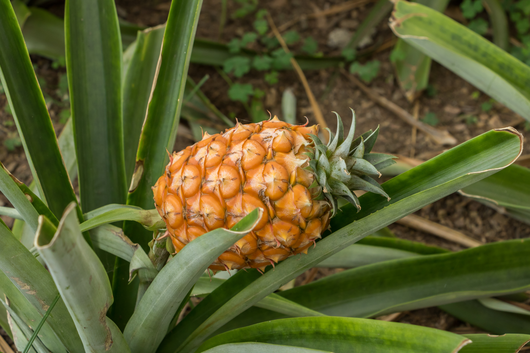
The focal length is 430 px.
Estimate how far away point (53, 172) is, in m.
0.45
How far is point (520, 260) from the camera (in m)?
0.53
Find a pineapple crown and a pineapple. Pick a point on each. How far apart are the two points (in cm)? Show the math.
Pineapple crown: pixel (346, 165), depth ≈ 38.6 cm
Pineapple: pixel (264, 184), depth ≈ 37.8 cm
Offset across the image ≈ 7.6 cm
Depth offset = 38.6 − 37.8 = 0.8 cm
Total distance = √(offset across the image² + depth offset²) = √(7.6² + 0.8²) = 7.6 cm
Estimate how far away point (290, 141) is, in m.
0.39
